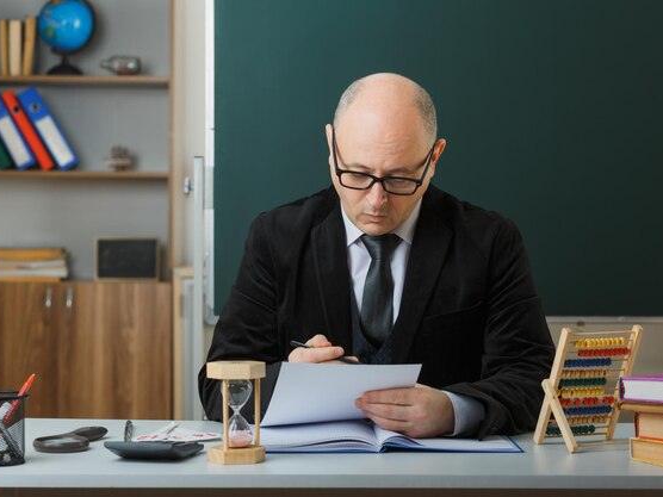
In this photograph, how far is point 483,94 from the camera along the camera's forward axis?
341cm

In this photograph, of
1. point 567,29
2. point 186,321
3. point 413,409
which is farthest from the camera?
point 186,321

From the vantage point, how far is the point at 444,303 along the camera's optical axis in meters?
2.16

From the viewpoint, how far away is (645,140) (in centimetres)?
343

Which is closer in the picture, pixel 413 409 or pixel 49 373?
pixel 413 409

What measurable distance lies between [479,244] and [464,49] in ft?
4.62

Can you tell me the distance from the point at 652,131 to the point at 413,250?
164cm

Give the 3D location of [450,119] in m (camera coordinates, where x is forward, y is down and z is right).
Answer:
(3.41, -0.46, 0.42)

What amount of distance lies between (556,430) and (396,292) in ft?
1.76

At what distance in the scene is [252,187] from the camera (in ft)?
11.1

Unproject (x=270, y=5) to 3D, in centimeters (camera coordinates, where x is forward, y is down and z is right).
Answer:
(340, -86, -22)

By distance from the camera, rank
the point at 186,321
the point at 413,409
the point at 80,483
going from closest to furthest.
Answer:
the point at 80,483, the point at 413,409, the point at 186,321

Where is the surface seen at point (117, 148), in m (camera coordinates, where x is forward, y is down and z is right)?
(4.39, -0.46, -0.98)

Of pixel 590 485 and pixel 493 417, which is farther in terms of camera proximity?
pixel 493 417

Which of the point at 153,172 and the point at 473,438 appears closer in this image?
the point at 473,438

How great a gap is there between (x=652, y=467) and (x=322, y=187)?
2.02m

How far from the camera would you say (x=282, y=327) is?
2216 millimetres

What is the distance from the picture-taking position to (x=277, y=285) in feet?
7.33

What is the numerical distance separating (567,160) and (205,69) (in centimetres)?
133

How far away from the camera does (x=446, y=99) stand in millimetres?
3409

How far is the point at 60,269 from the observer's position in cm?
429

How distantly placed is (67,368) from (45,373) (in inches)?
3.6

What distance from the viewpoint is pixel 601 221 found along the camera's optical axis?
11.2 feet
